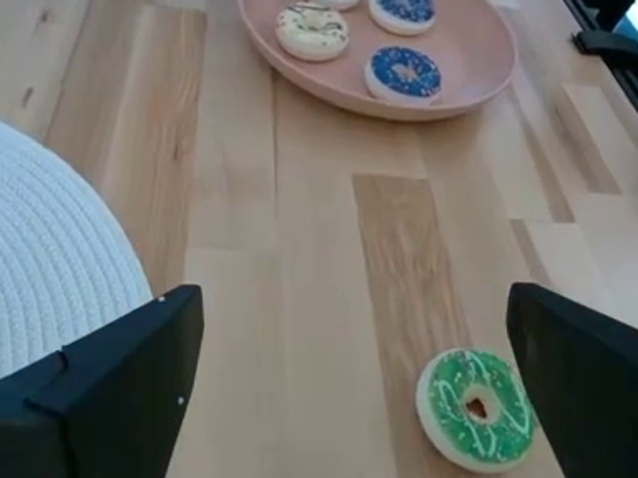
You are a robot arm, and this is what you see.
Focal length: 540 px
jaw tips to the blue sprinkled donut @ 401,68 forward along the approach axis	0.253m
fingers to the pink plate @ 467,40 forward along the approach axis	0.319m
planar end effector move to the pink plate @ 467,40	right 0.103m / up 0.043m
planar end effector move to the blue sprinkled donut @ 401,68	right 0.045m / up 0.028m
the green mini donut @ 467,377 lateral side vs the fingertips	right
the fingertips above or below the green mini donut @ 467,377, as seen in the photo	above
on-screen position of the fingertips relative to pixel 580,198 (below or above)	below
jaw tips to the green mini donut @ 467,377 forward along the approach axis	0.085m
